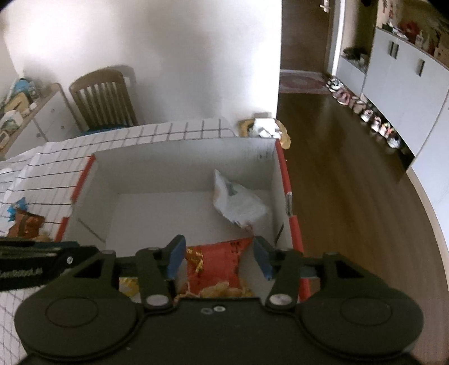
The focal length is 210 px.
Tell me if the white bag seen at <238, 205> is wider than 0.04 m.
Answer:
Yes.
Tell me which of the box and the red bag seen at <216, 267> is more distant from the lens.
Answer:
box
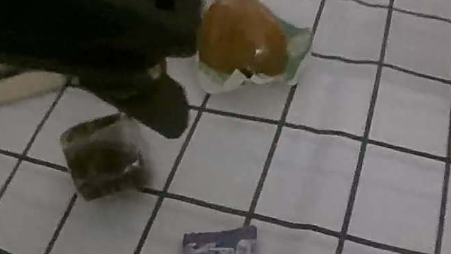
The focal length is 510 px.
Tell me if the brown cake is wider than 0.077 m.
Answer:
No.
